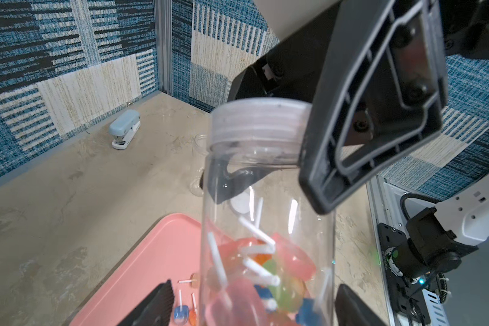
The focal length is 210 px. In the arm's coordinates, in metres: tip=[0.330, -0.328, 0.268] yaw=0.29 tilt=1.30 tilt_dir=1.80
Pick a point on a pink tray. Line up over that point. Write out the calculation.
Pink tray: pixel (165, 257)
Where the gripper would land: below the picture
Gap right in the picture ≈ -0.095 m
Gap up in the picture ≈ 0.126 m
Picture right, in the arm's axes = (cos(yaw), sin(yaw)) = (cos(0.29), sin(0.29)) = (0.958, 0.286)
Picture up, in the arm's axes = (-sin(yaw), cos(yaw)) = (-0.286, 0.958)
Move = gap right × picture right + gap up × picture up = -0.095 × (0.958, 0.286) + 0.126 × (-0.286, 0.958) = (-0.127, 0.094) m
Target = tip + move = (0.330, -0.328) + (-0.127, 0.094) = (0.203, -0.234) m
Distance to move = √((-0.127)² + 0.094²) = 0.158 m
Already lined up (within 0.02 m)? 0.158 ≥ 0.02, so no
